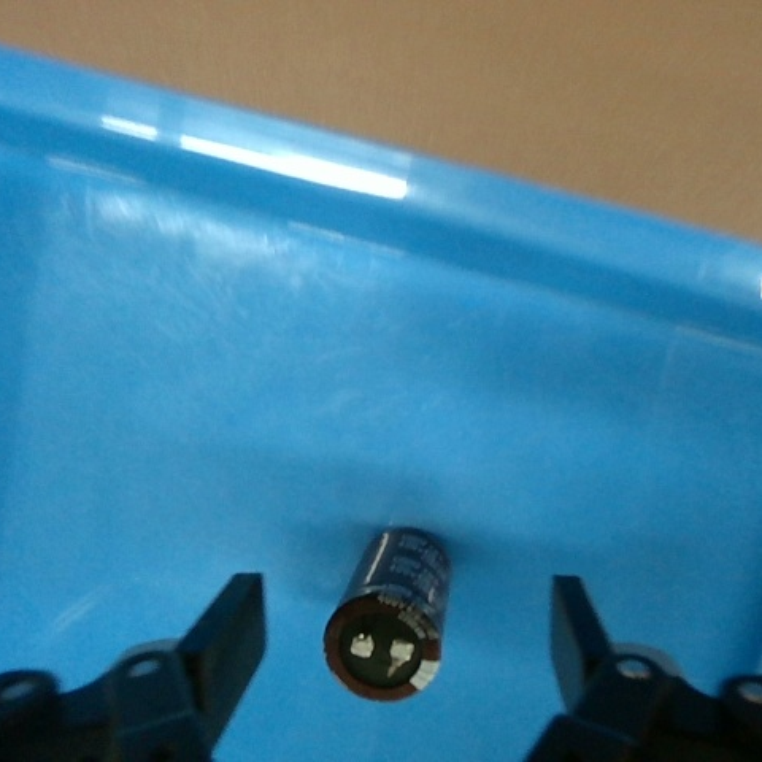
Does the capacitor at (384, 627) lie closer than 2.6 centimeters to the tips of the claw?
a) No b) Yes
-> b
